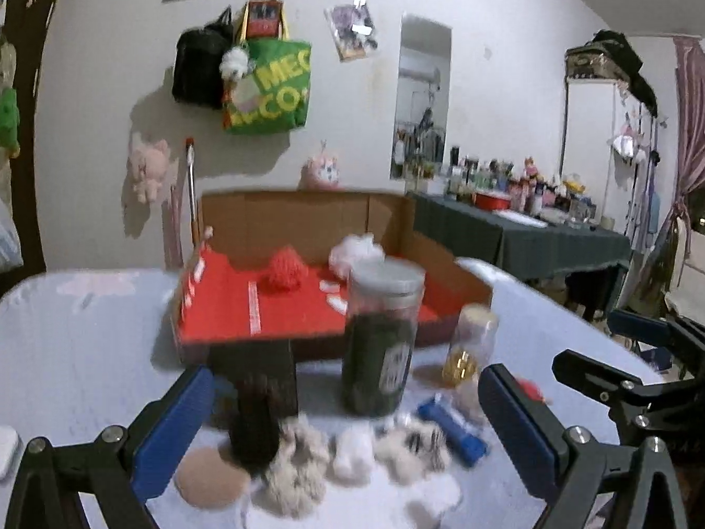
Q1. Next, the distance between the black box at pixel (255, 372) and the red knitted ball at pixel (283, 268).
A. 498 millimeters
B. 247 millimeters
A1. B.

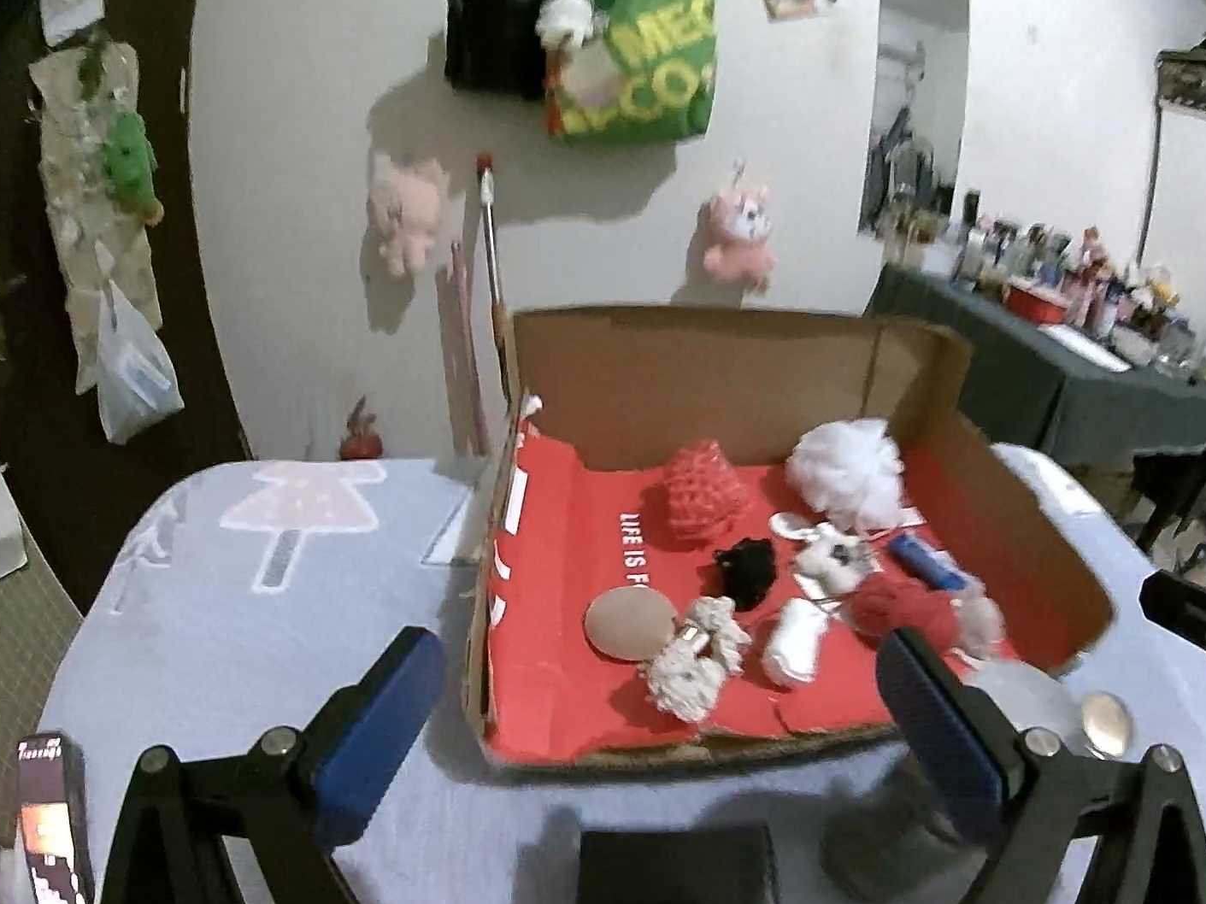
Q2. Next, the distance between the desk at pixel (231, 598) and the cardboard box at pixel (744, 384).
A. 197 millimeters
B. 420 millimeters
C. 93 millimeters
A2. B.

